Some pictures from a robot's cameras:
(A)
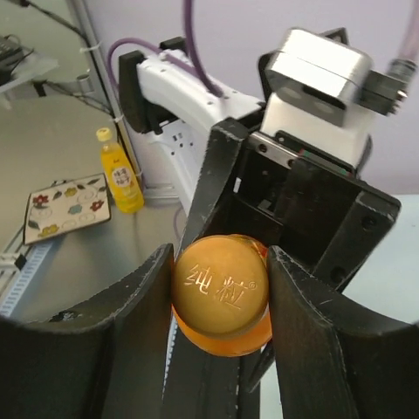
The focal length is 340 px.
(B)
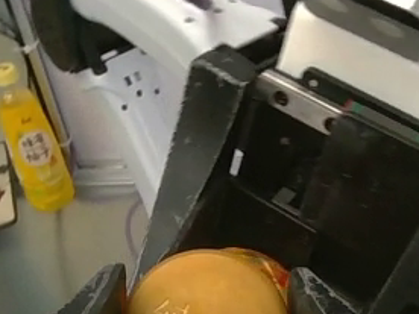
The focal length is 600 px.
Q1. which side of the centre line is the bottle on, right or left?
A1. Left.

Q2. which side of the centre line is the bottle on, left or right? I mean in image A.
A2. Left.

